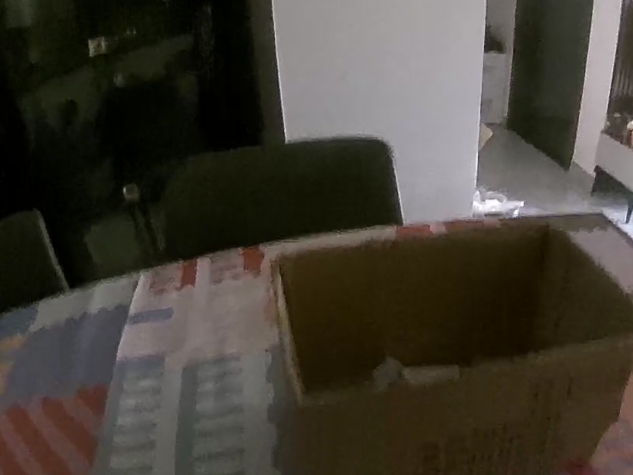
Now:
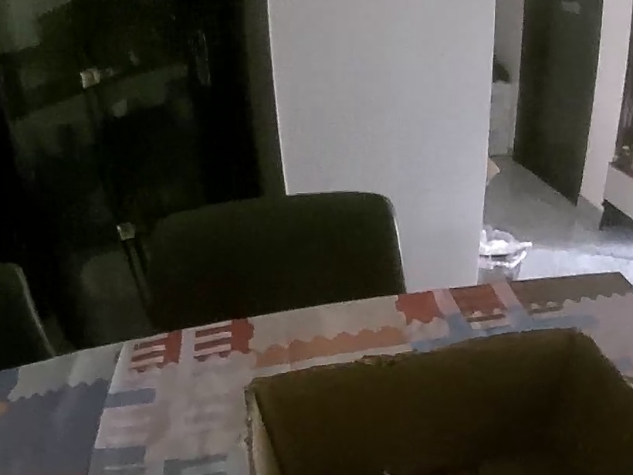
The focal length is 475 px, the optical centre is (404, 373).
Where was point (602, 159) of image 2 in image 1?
[594, 127]
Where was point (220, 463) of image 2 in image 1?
[236, 362]
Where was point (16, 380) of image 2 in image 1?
[36, 313]
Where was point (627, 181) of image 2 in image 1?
[618, 147]
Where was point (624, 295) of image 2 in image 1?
[606, 230]
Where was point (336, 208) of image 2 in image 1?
[338, 152]
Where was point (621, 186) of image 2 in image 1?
[612, 152]
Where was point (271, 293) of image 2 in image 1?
[279, 228]
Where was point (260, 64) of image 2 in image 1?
[262, 32]
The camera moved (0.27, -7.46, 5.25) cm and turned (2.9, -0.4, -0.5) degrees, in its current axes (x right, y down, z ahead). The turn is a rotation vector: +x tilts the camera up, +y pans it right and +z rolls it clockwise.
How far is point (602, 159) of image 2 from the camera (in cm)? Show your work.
Match in image 1: (594, 127)
Lens distortion: too large to triangulate
Estimated depth ≈ 231.1 cm
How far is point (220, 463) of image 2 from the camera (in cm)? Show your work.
Match in image 1: (236, 362)
Lens distortion: too large to triangulate
Estimated depth ≈ 42.7 cm
